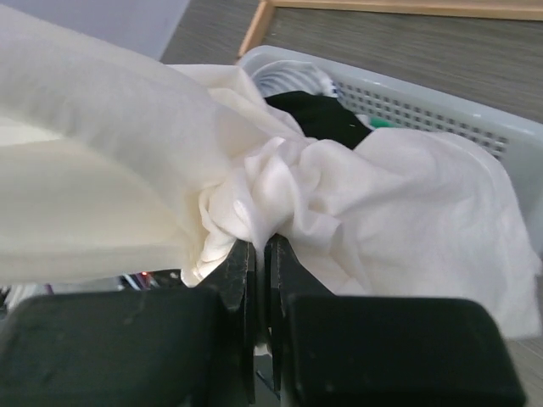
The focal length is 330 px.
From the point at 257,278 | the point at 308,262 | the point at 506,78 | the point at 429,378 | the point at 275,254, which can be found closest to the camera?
the point at 429,378

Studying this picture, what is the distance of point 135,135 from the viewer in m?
0.157

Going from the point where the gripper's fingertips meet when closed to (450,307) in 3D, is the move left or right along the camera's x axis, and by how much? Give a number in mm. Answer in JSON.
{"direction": "right", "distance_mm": 21}

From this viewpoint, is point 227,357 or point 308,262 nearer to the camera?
point 227,357

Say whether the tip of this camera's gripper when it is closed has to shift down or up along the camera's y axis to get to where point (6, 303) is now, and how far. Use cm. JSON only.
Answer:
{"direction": "down", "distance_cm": 21.9}

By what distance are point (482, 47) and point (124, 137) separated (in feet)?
1.290

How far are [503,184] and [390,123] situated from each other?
15.1 cm

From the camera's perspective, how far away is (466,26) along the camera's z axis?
0.377 meters

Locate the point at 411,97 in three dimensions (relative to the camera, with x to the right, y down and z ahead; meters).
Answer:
(0.121, -0.093, 0.288)

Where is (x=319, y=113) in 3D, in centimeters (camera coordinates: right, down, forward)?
(4.4, -8.4, 31.1)

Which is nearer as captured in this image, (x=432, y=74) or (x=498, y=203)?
(x=498, y=203)

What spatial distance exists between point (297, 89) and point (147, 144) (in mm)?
213

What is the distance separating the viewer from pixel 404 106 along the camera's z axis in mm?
301

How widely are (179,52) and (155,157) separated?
22.03 inches

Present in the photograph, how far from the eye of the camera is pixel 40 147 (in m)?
0.155

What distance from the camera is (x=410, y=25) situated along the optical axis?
0.410 meters

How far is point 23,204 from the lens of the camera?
15.3 centimetres

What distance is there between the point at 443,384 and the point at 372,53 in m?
0.466

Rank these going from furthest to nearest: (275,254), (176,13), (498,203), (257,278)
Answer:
(176,13) > (498,203) > (275,254) > (257,278)

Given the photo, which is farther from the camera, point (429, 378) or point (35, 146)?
point (35, 146)

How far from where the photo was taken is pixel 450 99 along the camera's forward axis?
0.271m

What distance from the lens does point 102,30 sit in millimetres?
628

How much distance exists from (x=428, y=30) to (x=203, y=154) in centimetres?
37.6

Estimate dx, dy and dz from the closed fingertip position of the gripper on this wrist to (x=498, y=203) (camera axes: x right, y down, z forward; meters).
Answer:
(0.140, -0.018, 0.051)

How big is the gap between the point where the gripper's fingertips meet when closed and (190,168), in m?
0.051

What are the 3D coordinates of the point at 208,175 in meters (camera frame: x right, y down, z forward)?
(-0.031, -0.013, 0.158)

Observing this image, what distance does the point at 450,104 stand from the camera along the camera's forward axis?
0.887ft
